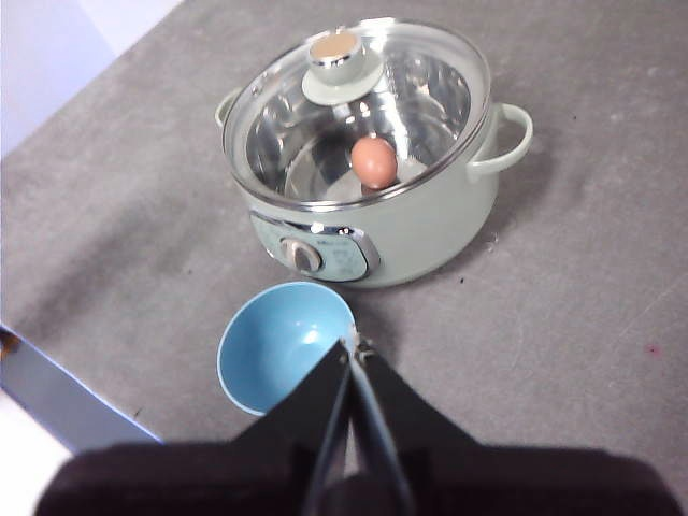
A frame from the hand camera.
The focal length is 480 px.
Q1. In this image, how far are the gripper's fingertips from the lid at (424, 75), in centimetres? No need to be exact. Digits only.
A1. 39

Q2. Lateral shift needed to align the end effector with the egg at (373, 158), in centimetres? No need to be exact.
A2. 2 to the right

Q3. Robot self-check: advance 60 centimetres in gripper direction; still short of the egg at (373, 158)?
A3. no

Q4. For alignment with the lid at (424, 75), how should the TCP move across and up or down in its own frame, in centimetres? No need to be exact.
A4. 7 to the right, then 7 up

